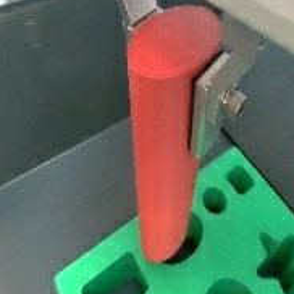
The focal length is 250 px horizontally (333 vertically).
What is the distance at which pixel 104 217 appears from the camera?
315 millimetres

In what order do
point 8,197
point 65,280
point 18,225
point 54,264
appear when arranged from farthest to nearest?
point 8,197, point 18,225, point 54,264, point 65,280

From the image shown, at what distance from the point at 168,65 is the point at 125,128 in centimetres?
29.0

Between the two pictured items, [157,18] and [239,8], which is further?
[157,18]

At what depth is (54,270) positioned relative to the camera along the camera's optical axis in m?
0.280

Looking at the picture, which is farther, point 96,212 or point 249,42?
point 96,212

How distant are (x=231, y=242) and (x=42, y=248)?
0.213 m

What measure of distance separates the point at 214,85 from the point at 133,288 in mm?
213

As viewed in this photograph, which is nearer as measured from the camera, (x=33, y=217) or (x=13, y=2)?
(x=13, y=2)

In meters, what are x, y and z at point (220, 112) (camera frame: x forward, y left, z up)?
(0.114, -0.034, 0.012)

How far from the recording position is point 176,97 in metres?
0.112

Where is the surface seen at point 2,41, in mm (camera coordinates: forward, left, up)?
(288, 157, 86)

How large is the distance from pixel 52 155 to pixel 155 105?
286 mm

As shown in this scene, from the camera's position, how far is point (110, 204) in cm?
32.4

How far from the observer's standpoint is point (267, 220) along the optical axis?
254mm

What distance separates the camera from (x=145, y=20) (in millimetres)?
128

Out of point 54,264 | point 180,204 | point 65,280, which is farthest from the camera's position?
point 54,264

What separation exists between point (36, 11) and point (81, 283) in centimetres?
22.7

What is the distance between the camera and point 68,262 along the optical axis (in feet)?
0.935

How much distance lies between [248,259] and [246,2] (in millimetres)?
205

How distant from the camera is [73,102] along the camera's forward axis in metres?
0.353

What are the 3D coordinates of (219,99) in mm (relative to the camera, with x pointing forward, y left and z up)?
(108, -31, 15)

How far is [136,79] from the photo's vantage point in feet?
0.365
